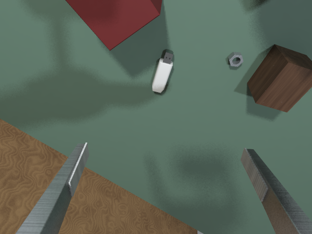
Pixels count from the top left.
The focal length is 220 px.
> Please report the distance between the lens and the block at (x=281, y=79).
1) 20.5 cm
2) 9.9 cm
1) 20.5 cm
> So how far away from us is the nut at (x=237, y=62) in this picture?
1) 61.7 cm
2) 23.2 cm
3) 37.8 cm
2) 23.2 cm
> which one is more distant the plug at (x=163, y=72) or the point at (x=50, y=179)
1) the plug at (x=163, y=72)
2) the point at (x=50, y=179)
2) the point at (x=50, y=179)
